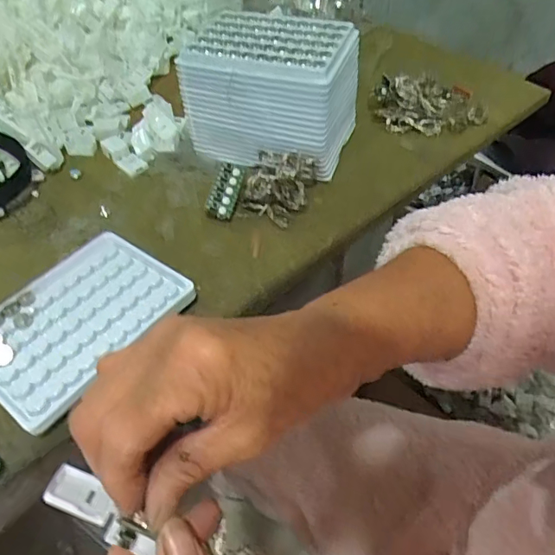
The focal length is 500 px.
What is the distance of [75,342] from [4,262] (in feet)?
0.387

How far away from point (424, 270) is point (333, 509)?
0.968 ft

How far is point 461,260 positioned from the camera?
0.279 metres

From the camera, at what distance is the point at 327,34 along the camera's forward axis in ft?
1.362

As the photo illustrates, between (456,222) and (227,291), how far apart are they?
0.528 feet

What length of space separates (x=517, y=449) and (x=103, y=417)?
380 millimetres

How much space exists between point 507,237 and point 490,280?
2.9cm

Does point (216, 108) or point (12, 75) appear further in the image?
point (12, 75)

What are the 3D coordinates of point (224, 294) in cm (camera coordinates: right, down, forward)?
(-3.8, 1.2, 35.8)

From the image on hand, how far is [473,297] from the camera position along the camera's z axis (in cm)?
27.1

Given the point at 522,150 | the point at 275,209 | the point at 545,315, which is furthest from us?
the point at 522,150

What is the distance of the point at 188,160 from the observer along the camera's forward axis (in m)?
0.458

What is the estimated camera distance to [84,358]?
1.012 feet

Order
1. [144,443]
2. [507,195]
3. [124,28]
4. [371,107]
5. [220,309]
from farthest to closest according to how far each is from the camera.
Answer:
[124,28] → [371,107] → [220,309] → [507,195] → [144,443]

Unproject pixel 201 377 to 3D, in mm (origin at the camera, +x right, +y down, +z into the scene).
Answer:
(-28, 37, 186)

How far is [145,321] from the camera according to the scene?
326 millimetres

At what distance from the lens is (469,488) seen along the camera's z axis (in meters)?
0.410

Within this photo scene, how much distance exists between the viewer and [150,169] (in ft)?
1.475

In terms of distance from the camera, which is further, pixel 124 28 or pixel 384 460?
pixel 124 28

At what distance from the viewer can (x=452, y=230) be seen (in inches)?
11.44

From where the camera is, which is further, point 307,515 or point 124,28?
point 124,28

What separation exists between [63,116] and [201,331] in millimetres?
387

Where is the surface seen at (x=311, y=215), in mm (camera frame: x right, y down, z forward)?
(28, -50, 404)
